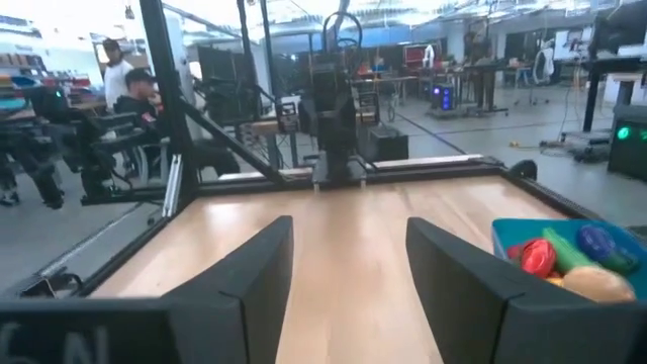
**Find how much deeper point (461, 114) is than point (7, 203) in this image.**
About 1.17 m.

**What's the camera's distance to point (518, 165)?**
About 0.69 m.

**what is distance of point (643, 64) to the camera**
About 3.10 m.

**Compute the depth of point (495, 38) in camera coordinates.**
About 4.69 m.

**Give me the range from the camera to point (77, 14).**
About 3.97 m.

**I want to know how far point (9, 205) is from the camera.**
About 3.79 m.

